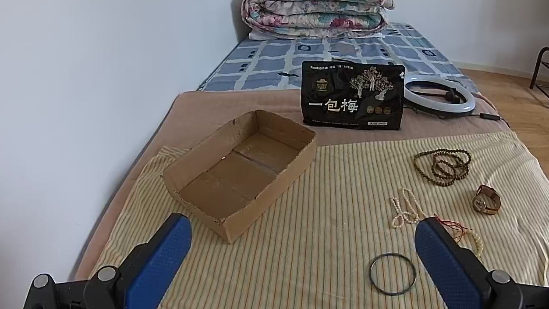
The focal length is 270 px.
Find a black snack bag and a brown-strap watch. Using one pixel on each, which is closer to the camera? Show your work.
Black snack bag: at (342, 94), depth ≈ 60.6 cm
Brown-strap watch: at (486, 201), depth ≈ 41.7 cm
Compare the depths: 41.7 < 60.6
Closer to the camera: brown-strap watch
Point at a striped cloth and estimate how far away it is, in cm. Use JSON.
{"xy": [281, 308], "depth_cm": 31.0}
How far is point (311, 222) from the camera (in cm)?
42.2
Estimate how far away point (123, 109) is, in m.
0.525
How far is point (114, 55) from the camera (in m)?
0.471
